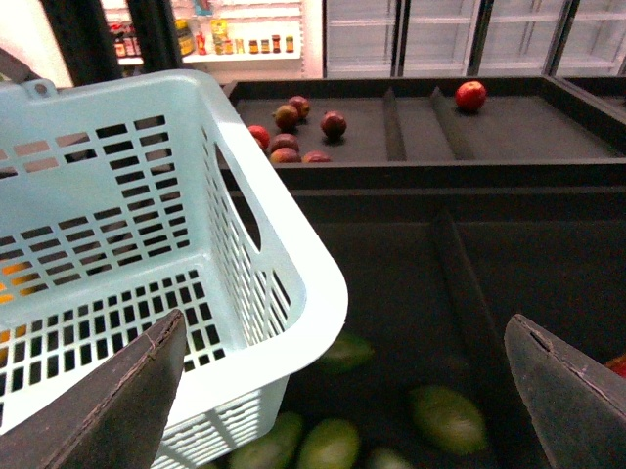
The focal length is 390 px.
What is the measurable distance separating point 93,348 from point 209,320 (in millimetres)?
109

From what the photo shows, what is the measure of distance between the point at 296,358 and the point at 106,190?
0.279m

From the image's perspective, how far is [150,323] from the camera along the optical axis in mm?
382

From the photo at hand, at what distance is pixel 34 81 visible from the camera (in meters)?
0.286

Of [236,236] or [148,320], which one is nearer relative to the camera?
[236,236]

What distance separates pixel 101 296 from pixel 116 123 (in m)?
0.180

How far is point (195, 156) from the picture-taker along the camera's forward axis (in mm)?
352

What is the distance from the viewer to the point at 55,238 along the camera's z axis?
35.1 centimetres

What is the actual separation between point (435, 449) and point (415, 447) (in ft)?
0.069

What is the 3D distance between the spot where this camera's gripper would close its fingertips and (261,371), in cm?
5.6

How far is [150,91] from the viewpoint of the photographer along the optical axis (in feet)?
1.031

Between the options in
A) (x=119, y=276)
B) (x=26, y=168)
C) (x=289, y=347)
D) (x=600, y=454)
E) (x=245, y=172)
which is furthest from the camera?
(x=119, y=276)

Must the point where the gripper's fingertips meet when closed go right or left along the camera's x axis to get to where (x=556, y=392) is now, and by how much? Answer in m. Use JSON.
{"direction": "right", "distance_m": 0.044}

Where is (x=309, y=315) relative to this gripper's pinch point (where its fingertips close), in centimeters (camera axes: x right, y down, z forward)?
(-0.9, 0.9, 6.0)

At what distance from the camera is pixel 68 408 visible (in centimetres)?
6.6

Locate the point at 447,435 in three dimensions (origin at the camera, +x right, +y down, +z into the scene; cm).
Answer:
(13.5, 19.7, 38.9)

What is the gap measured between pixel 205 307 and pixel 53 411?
1.089 ft

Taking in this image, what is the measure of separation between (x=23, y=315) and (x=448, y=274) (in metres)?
0.571

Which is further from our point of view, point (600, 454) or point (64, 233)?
point (64, 233)

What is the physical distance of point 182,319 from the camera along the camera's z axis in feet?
0.320

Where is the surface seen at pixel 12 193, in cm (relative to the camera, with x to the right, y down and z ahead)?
(-24.4, -3.7, 31.3)

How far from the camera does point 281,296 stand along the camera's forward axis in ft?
0.681

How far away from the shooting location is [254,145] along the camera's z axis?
0.255 m

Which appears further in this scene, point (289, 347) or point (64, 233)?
point (64, 233)

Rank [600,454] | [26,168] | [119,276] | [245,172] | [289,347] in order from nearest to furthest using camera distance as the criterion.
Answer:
[600,454]
[289,347]
[245,172]
[26,168]
[119,276]

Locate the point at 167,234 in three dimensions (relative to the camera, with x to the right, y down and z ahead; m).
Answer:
(-0.149, -0.005, 0.398)

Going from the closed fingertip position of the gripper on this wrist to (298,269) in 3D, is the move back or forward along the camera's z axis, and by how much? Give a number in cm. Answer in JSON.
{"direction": "forward", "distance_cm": 7.7}
